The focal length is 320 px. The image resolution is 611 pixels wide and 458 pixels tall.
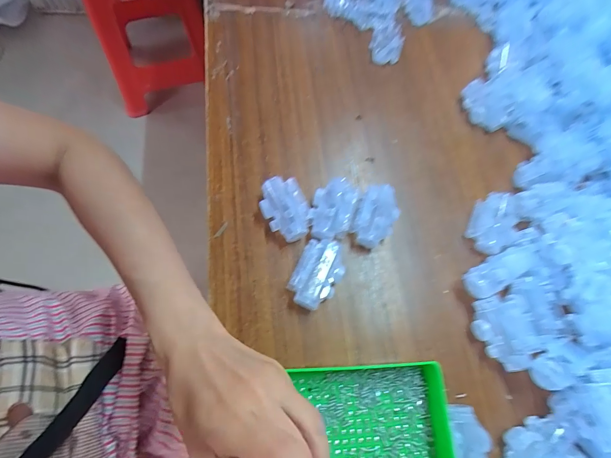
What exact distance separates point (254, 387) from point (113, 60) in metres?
1.17

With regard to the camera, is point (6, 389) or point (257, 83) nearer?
point (6, 389)

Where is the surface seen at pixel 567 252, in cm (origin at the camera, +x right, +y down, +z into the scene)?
(27.1, 2.4, 32.9)

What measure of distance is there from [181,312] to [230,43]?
376 millimetres

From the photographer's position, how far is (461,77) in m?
0.45

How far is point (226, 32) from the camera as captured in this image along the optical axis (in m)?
0.45

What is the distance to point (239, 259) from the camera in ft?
1.10

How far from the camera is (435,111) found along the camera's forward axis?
16.93 inches

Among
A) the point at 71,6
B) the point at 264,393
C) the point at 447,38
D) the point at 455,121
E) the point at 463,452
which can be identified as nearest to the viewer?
the point at 264,393

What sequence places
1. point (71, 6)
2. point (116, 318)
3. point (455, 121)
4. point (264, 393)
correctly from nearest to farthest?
point (264, 393) → point (116, 318) → point (455, 121) → point (71, 6)

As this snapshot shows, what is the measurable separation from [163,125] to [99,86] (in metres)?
0.26

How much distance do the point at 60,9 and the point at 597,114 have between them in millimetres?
1566

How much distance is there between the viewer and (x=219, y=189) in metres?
0.36

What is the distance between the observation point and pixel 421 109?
42.8 centimetres

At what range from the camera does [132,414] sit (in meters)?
0.34

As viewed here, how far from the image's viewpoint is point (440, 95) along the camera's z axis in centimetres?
44.1

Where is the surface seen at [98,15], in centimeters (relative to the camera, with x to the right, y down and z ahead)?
(-56.8, -58.3, 87.4)

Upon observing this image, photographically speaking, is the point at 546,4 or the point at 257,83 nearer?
the point at 257,83

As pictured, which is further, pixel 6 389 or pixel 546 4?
pixel 546 4

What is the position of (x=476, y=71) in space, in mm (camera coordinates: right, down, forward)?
(244, -224, 456)

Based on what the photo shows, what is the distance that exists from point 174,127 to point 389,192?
1.05 metres

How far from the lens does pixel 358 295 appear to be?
33.5 centimetres
